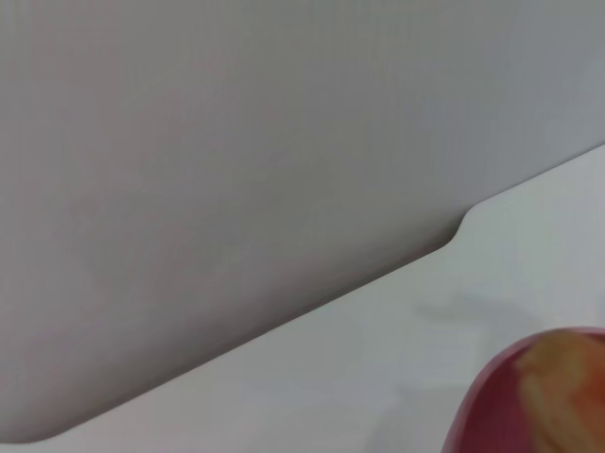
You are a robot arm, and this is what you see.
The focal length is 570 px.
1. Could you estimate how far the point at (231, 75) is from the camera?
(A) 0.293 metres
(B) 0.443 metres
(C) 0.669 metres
A
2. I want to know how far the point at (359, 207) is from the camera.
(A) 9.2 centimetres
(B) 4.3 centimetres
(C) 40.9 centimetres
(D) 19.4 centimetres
C
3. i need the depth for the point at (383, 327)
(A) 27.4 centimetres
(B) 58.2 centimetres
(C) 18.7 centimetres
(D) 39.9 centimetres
D
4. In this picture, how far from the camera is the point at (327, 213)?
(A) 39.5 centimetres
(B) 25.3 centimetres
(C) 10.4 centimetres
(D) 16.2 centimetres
A
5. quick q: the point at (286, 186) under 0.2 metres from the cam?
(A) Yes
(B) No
B
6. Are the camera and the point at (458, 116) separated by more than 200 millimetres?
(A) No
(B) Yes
B
